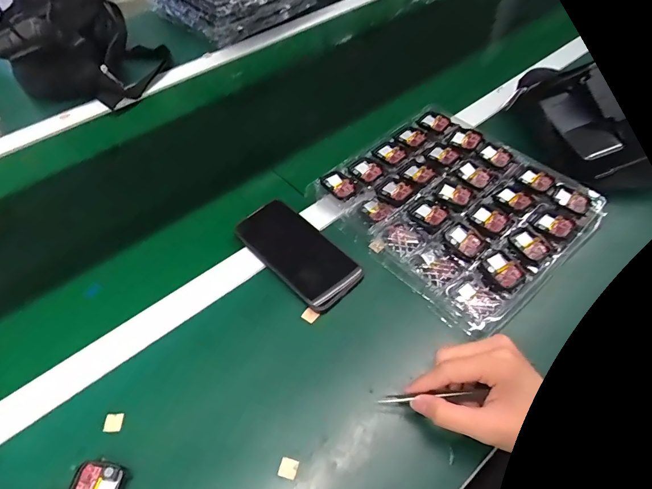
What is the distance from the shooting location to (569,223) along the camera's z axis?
47.3 cm

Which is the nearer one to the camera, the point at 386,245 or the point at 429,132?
the point at 386,245

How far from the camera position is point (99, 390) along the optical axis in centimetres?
40.1

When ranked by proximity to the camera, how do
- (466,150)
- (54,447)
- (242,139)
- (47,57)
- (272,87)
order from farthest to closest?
(242,139) → (272,87) → (47,57) → (466,150) → (54,447)

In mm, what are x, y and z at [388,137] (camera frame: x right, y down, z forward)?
(88, -152, 571)

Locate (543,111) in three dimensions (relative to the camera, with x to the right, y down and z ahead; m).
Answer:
(0.315, -0.194, 0.584)

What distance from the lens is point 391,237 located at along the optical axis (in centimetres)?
48.2

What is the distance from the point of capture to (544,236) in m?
0.47

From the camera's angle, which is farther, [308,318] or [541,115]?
[541,115]

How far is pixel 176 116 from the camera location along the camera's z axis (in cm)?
103.6

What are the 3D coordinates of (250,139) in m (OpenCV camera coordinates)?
(-0.205, -0.284, 1.087)

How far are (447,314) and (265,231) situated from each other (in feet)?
0.77

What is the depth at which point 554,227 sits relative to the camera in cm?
47.5

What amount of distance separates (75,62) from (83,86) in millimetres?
37

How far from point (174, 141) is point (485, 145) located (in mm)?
856

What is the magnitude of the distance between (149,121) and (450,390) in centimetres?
101.2

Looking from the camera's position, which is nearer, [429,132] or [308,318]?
[308,318]

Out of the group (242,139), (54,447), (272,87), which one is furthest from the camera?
(242,139)

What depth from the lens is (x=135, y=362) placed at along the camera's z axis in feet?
1.36

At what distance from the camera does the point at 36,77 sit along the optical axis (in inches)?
26.07

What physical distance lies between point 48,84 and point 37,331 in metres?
0.42

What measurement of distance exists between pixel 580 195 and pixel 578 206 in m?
0.02

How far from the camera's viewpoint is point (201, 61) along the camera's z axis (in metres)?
0.79
